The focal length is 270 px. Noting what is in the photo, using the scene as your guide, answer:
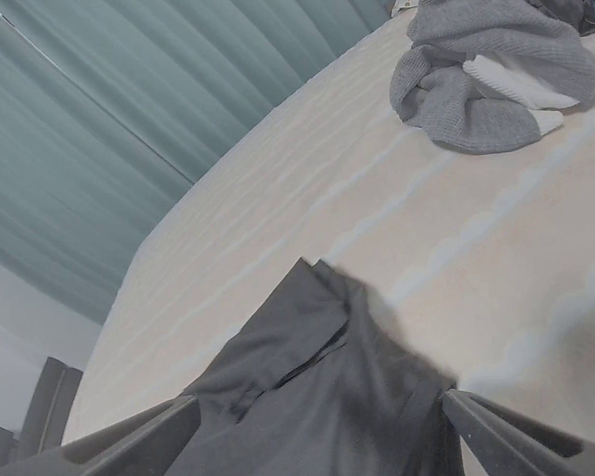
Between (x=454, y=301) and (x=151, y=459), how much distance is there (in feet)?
0.50

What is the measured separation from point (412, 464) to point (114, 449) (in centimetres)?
10.9

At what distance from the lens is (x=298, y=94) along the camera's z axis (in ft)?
2.79

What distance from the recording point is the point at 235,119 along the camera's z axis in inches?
50.34

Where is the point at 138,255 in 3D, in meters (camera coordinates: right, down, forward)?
(-0.729, 0.066, 1.130)

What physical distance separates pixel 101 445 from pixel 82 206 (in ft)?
6.12

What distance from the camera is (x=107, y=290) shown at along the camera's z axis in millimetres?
1786

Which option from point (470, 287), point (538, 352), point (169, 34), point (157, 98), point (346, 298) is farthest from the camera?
point (157, 98)

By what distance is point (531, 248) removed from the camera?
0.12 metres

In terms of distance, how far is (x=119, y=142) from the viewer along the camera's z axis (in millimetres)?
1240

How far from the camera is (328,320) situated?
6.88 inches

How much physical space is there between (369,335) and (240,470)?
132mm

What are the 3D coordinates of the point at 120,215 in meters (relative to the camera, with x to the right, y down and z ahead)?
(-1.071, -0.152, 1.471)

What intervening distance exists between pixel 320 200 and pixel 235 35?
1.20m

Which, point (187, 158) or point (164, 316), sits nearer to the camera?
point (164, 316)

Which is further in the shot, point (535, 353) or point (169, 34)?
point (169, 34)

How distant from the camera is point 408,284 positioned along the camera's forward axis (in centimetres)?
15.9

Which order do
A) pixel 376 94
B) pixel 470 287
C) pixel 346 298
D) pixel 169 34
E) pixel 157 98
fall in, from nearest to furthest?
pixel 470 287
pixel 346 298
pixel 376 94
pixel 169 34
pixel 157 98

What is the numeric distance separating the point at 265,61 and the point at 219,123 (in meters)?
0.37

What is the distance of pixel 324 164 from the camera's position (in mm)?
346

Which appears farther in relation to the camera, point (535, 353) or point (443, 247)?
point (443, 247)

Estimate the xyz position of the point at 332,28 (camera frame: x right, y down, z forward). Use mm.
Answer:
(146, -980, 1078)

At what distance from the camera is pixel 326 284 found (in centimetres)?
19.8
